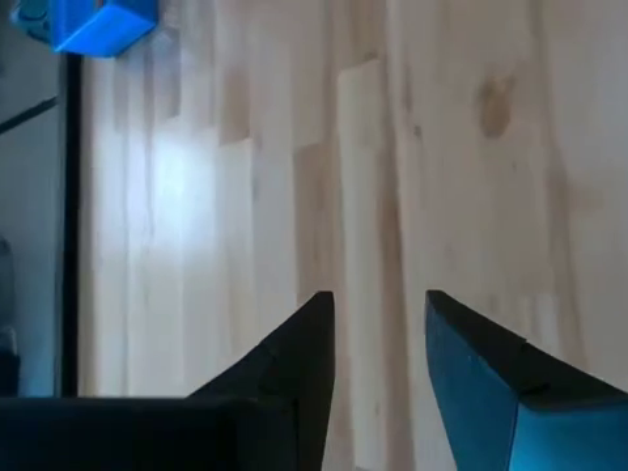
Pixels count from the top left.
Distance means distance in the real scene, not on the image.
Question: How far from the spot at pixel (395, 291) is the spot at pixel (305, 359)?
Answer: Close to 213 millimetres.

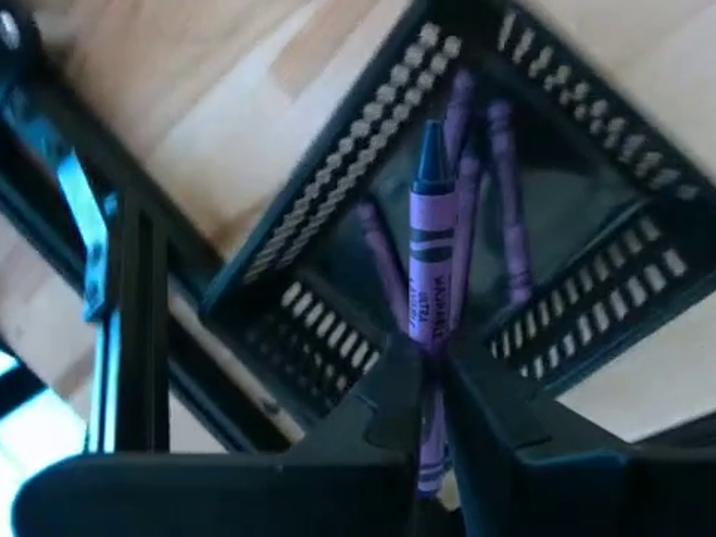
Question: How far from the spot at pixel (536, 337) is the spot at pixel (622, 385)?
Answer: Close to 59 millimetres.

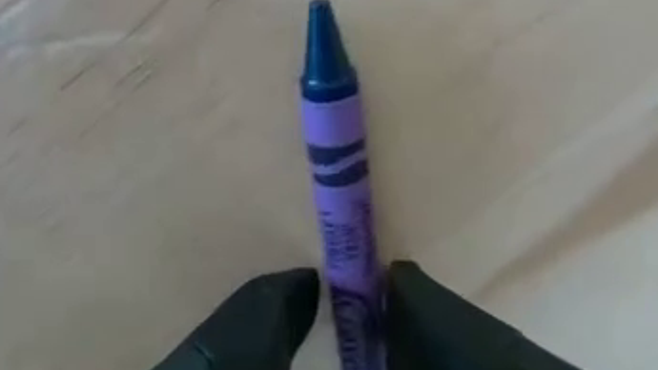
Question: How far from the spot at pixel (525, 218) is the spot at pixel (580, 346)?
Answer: Close to 34 millimetres.

